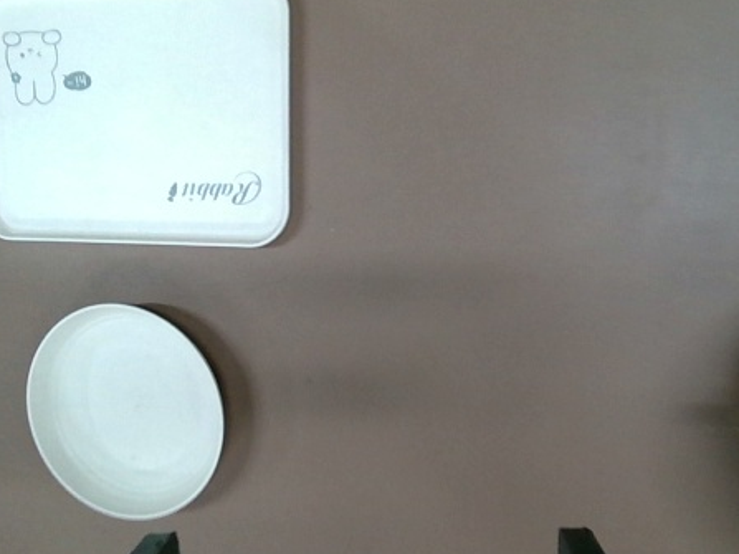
**depth of the empty plate at [124, 410]
Report lengths in cm. Digits only.**
60.3

**Which sits in front relative to the camera, the spot at pixel [595, 311] or the spot at pixel [207, 539]?**
spot at pixel [595, 311]

**Does the camera see the spot at pixel [723, 63] at a greater distance than the spot at pixel [343, 60]?**
no

**What's the camera's distance to the tray at [133, 106]? Report lengths in cm. Digits only.**
56.2

